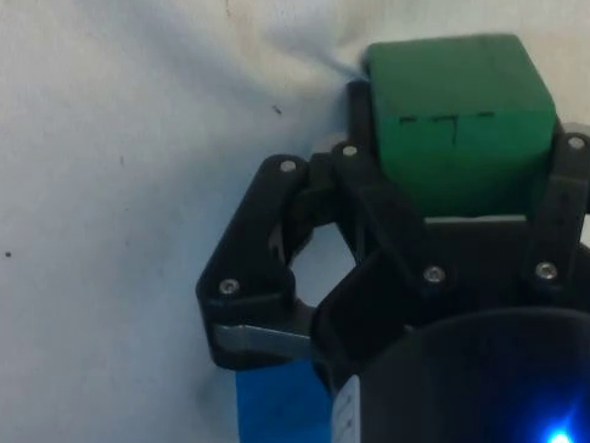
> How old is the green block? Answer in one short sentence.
I can't tell the block's age from the photo.
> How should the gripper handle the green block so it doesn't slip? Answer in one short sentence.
Keep a steady, even grip on opposite sides of the block.
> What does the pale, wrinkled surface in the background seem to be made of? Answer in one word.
Fabric
> depth from camera for the spot at (x=195, y=152)
Roughly is fine.
26 cm
> Farther one, the spot at (x=84, y=275) or the green block near (x=458, y=127)?
the spot at (x=84, y=275)
> If I drew a straight line from the spot at (x=84, y=275) to the green block near (x=458, y=127), how long would it be? Roughly is fine.
16 cm
